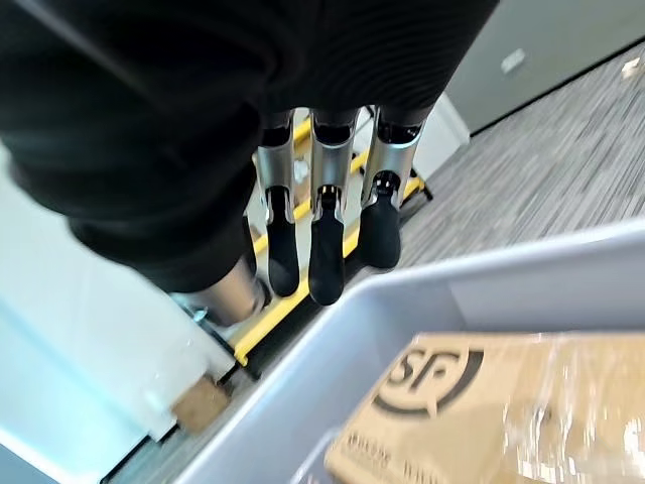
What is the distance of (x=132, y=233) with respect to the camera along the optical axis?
0.061 metres

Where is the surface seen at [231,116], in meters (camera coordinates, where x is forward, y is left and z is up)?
(0.053, 0.013, 0.024)

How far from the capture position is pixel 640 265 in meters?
0.163

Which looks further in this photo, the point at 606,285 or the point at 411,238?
the point at 411,238

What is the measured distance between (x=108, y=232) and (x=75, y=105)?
0.025m

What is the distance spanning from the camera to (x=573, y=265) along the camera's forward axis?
0.186 m

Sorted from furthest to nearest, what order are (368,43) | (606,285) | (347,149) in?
(606,285)
(347,149)
(368,43)

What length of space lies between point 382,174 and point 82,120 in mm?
109

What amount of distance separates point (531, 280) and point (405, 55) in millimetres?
197

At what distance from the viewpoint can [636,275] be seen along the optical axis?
0.167m

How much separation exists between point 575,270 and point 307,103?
0.197 meters

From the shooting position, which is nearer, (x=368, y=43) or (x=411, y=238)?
(x=368, y=43)

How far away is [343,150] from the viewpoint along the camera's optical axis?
0.142 metres

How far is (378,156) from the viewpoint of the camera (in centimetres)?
13.0

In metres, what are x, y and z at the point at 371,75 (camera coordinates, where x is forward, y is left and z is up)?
(0.070, -0.014, 0.040)

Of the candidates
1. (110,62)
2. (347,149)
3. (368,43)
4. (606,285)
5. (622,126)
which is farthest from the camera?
(622,126)

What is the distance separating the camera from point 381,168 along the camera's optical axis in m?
0.131

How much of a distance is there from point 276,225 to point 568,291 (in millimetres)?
185

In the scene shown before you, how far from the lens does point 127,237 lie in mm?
62

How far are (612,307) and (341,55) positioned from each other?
217mm

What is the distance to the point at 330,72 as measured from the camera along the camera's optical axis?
6.7cm

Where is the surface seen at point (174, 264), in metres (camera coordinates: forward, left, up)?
(0.069, 0.028, -0.001)

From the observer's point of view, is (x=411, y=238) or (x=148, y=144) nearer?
(x=148, y=144)
